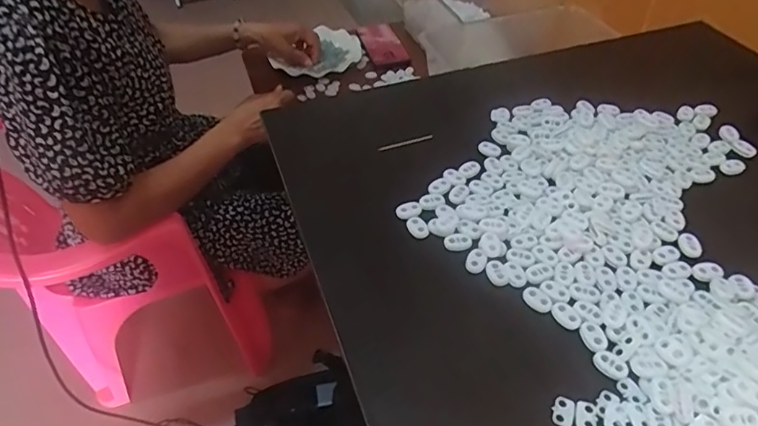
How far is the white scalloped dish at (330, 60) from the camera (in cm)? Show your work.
Edge pixels: (288, 74), (353, 35)
Actual size ≈ 15.3 cm
Size in pixels = √((353 − 288)² + (74 − 35)²) = 76 px
Focal length ≈ 520 px
Distance from the camera = focal length × actual size ÷ size in pixels = 520 × 15.3 ÷ 76 = 104.7 cm
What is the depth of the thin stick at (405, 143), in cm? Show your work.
Edge pixels: (377, 150), (433, 136)
Actual size ≈ 5.7 cm
Size in pixels = √((433 − 377)² + (150 − 136)²) = 58 px
Distance from the camera = focal length × actual size ÷ size in pixels = 520 × 5.7 ÷ 58 = 51.1 cm
